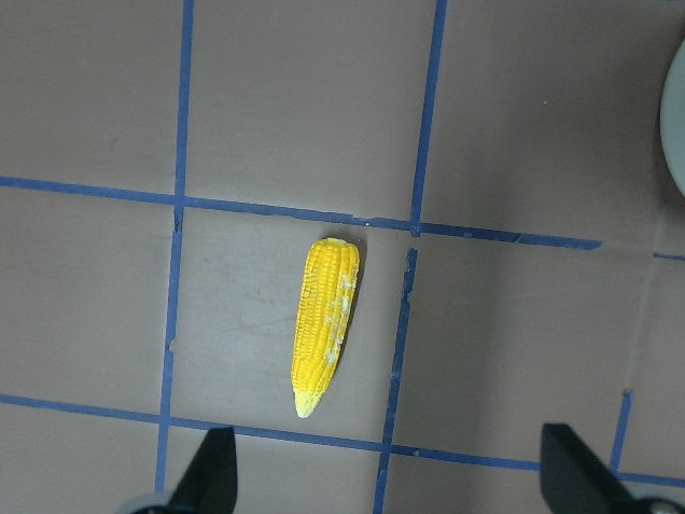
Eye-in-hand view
Estimate depth: the spot at pixel (x=1, y=112). [centimeters] Tell me briefly. Answer: From the viewpoint of this photo, the spot at pixel (x=1, y=112) is 50 cm away.
Estimate depth: the spot at pixel (x=621, y=69). [centimeters] Tell me briefly. Answer: From the viewpoint of this photo, the spot at pixel (x=621, y=69) is 46 cm away.
Estimate depth: the spot at pixel (x=416, y=490). [centimeters] Tell me briefly. Answer: From the viewpoint of this photo, the spot at pixel (x=416, y=490) is 54 cm away.
Estimate depth: the spot at pixel (x=252, y=214). [centimeters] Tell me briefly. Answer: From the viewpoint of this photo, the spot at pixel (x=252, y=214) is 50 cm away.
Estimate depth: the spot at pixel (x=189, y=447). [centimeters] Tell me briefly. Answer: From the viewpoint of this photo, the spot at pixel (x=189, y=447) is 54 cm away.
